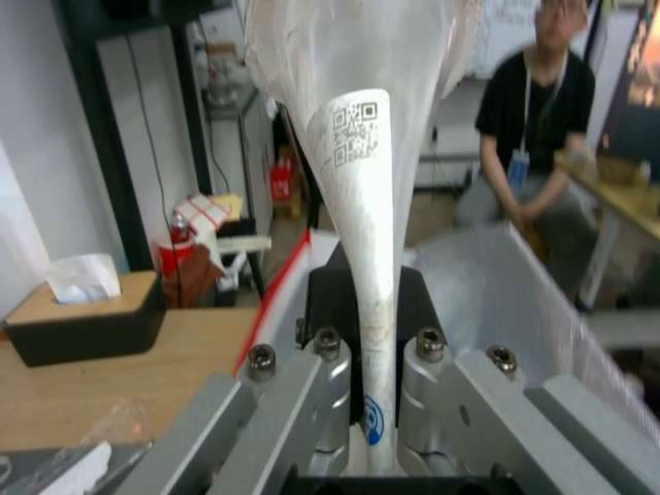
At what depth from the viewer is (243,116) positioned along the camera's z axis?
1.643 meters

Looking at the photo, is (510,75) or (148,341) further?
(510,75)

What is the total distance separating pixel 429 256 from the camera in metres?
0.380

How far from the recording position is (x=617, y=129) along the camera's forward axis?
0.953 metres

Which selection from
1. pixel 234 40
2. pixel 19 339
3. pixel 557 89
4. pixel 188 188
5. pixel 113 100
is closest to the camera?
pixel 19 339

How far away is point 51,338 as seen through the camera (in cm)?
59.3

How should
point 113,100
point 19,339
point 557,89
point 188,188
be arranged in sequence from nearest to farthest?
point 19,339
point 113,100
point 188,188
point 557,89

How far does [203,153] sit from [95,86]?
2.001ft

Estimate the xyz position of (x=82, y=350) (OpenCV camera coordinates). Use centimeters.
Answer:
(-45.9, 14.0, 61.3)

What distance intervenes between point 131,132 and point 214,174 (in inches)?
27.66

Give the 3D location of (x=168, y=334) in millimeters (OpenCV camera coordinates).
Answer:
(-328, 129, 671)

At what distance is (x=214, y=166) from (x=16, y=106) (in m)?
1.016

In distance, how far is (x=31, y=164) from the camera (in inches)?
24.50

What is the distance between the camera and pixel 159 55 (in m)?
1.024

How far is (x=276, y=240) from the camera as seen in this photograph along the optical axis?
226.5 centimetres

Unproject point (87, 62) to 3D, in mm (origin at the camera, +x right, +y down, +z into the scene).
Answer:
(-454, -263, 618)

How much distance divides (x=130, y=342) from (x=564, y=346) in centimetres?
66.8

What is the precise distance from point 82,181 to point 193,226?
404mm

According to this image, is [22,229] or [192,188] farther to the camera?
[192,188]

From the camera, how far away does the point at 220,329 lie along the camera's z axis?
2.227 feet

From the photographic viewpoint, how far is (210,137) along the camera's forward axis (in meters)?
1.612

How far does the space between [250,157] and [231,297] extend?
876 mm

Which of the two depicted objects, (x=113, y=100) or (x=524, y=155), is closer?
(x=113, y=100)
